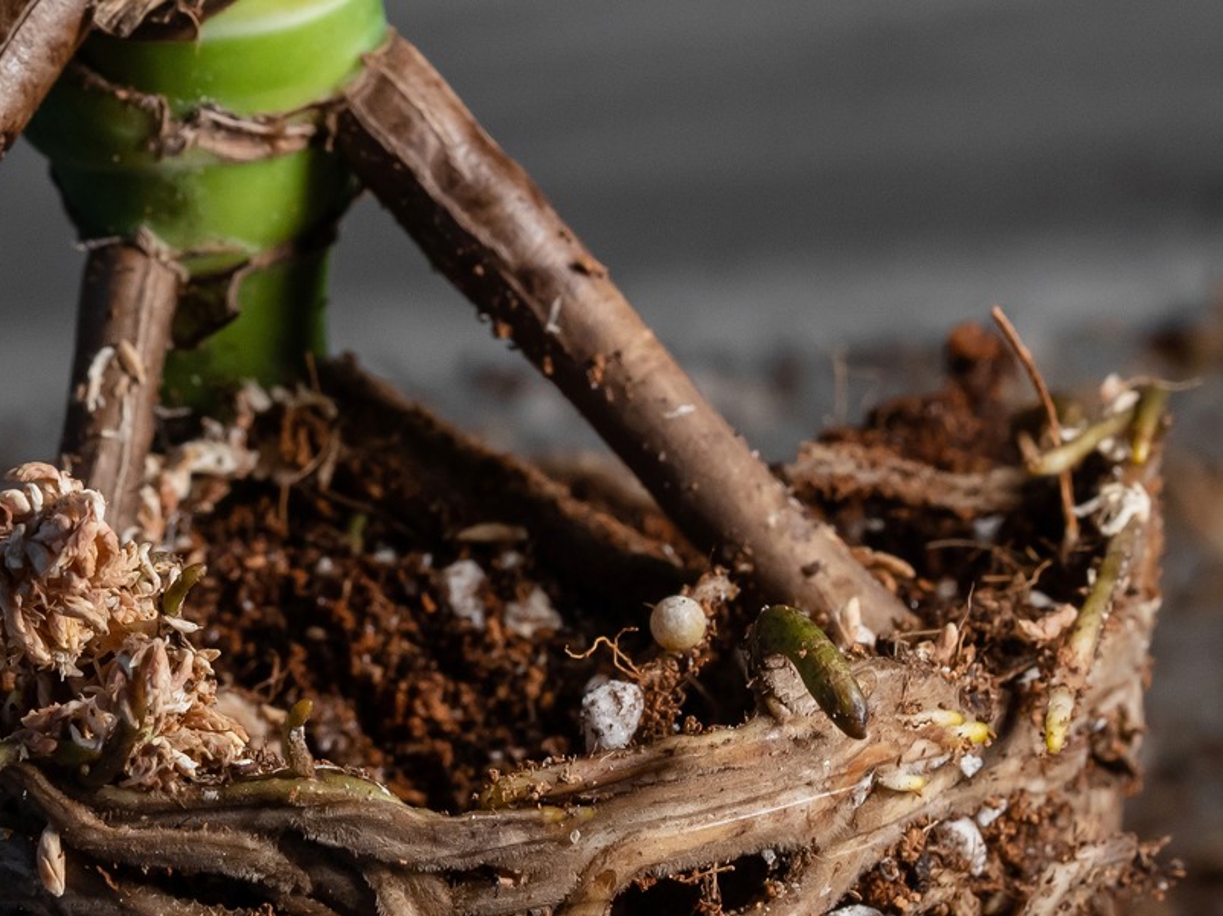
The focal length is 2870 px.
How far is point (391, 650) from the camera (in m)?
0.219
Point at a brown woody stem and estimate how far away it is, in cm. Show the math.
Position in the image: (589, 336)
Edges: (354, 81), (871, 628)
Size in the image = √((871 - 354)² + (628 - 81)²) = 753 px
Physical size ≈ 5.5 cm
Distance = focal length · physical size / size in the image = 2870 · 5.5 / 753 = 21.0 cm
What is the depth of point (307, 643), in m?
0.222
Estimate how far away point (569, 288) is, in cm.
20.9
